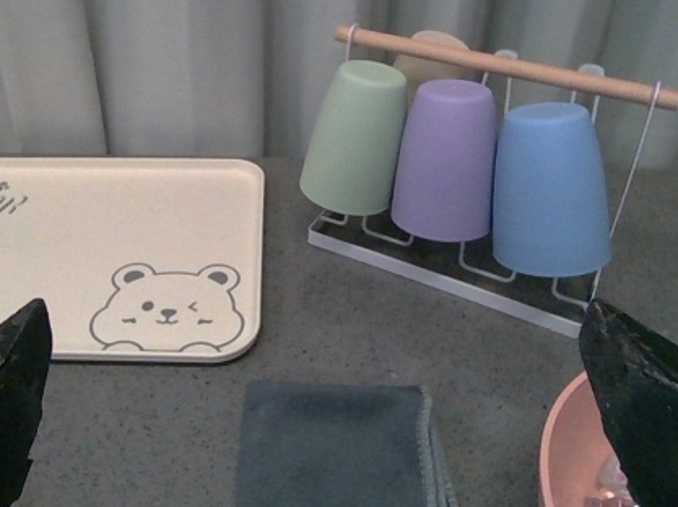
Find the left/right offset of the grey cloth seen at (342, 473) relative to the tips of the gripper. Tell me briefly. 1.7 inches right to line up with the grey cloth.
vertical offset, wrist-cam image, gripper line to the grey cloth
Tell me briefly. 10.4 inches down in the tool frame.
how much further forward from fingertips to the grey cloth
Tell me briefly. 6.2 inches along the approach axis.
